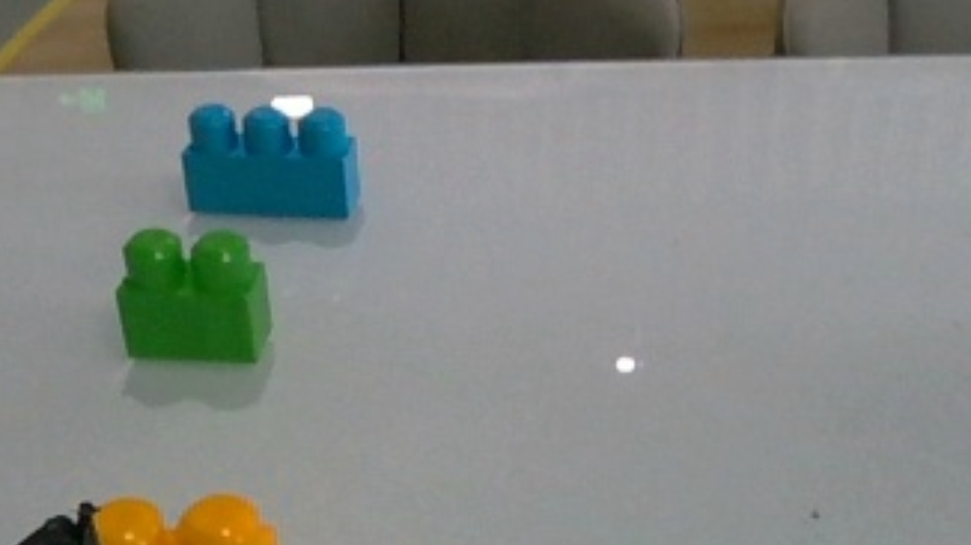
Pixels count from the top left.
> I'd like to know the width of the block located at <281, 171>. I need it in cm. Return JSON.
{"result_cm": 6.3}
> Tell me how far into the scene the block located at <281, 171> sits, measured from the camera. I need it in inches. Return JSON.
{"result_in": 26.4}
